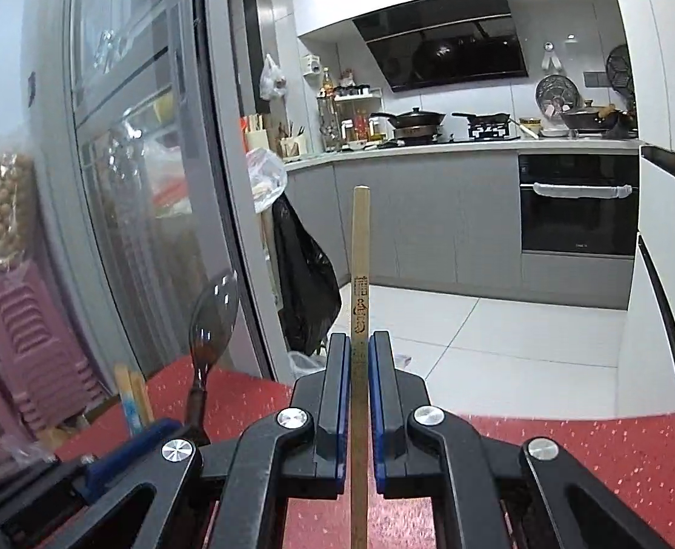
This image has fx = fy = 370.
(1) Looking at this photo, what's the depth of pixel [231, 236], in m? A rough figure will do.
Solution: approx. 0.49 m
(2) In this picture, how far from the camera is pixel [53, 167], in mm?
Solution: approx. 821 mm
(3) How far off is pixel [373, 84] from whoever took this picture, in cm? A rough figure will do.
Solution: approx. 223 cm
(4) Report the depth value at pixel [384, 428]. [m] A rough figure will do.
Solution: approx. 0.08 m
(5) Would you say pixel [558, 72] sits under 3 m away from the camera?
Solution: yes
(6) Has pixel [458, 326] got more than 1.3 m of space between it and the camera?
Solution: yes
